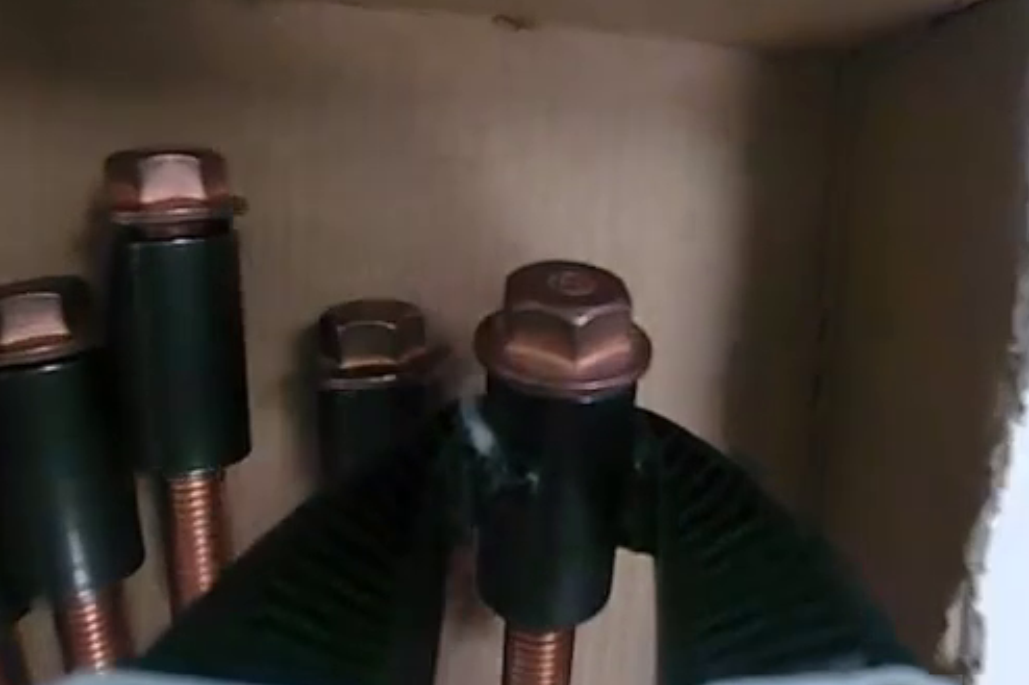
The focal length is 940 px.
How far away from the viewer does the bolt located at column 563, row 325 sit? 11.2cm
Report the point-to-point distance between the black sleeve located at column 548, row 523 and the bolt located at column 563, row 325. 2.7cm
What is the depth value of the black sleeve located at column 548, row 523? 12.0cm
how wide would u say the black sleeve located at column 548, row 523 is 2.0cm
